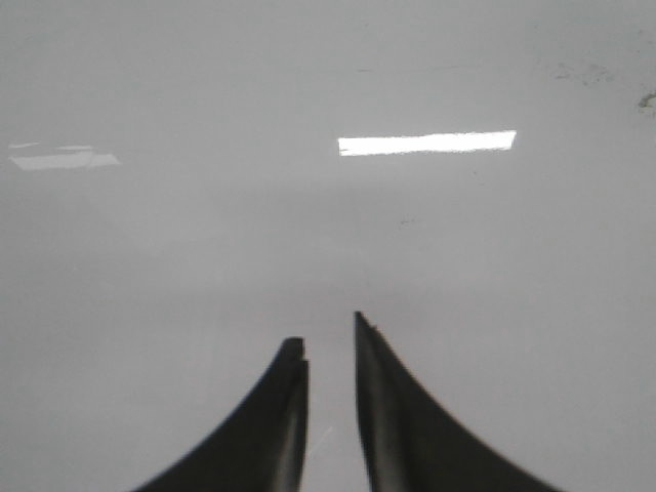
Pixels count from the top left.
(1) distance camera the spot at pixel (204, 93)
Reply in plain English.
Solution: 33.4 cm.
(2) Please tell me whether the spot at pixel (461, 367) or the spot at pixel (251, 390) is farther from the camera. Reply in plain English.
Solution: The spot at pixel (461, 367).
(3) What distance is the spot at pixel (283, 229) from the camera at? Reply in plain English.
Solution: I'd estimate 34.0 cm.
